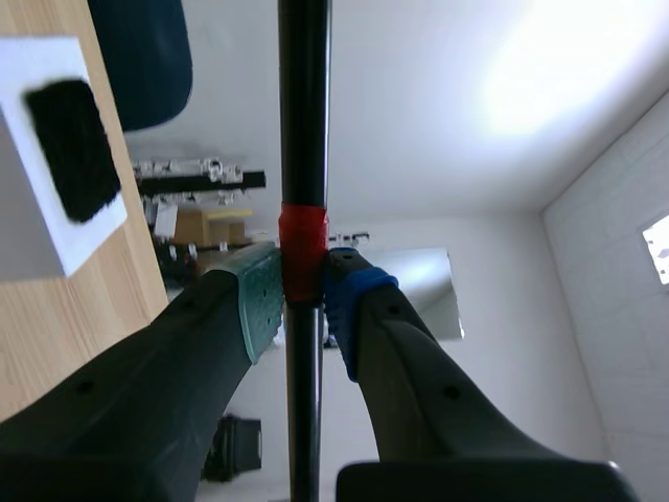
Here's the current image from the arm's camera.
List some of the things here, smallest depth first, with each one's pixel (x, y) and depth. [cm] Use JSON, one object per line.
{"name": "white box", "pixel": [38, 240], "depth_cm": 27.2}
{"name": "dark blue chair", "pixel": [144, 46], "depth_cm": 56.9}
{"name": "cardboard box", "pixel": [191, 226], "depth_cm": 233.0}
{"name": "cardboard box", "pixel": [230, 232], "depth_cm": 255.2}

